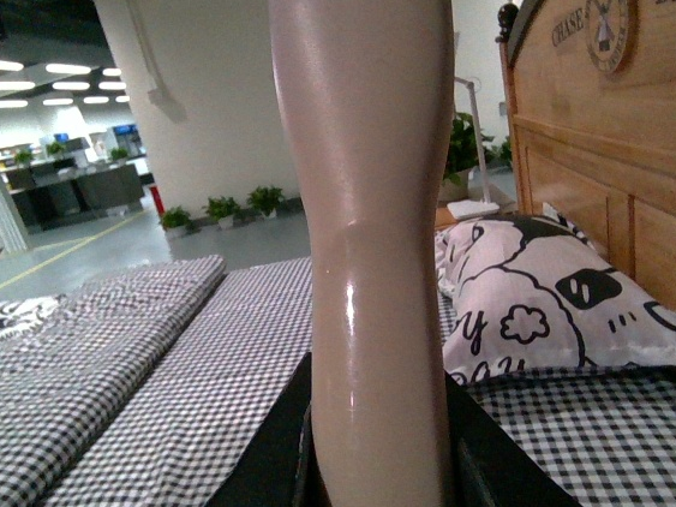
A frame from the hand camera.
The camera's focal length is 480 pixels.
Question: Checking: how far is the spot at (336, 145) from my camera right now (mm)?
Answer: 92 millimetres

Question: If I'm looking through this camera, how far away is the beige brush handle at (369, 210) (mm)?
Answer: 88 millimetres

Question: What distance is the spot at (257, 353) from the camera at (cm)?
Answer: 109.3 centimetres

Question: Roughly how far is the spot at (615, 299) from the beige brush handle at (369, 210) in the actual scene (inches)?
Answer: 28.6 inches

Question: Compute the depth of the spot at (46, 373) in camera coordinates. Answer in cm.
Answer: 106.3 centimetres

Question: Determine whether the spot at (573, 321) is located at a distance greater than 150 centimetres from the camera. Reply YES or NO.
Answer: NO

